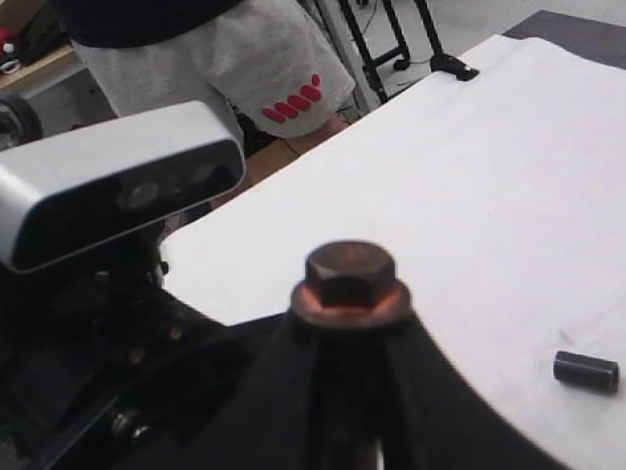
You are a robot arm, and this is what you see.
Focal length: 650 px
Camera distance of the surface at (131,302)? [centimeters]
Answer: roughly 20.8 cm
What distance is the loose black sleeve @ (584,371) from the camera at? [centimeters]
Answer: roughly 38.3 cm
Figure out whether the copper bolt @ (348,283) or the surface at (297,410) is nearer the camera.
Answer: the surface at (297,410)
